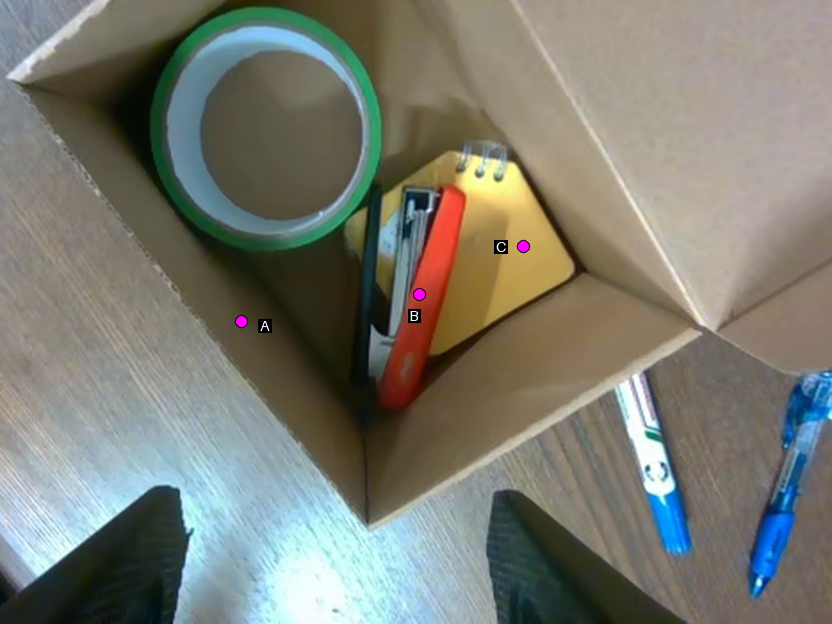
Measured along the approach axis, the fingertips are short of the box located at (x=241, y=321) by 12.8 cm.
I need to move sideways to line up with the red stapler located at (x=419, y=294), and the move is 3.4 cm to the right.
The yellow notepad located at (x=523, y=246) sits 19.7 cm from the gripper's fingertips.
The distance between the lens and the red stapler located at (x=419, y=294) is 24.9 cm.
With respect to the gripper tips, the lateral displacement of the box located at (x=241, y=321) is 3.8 cm to the left.
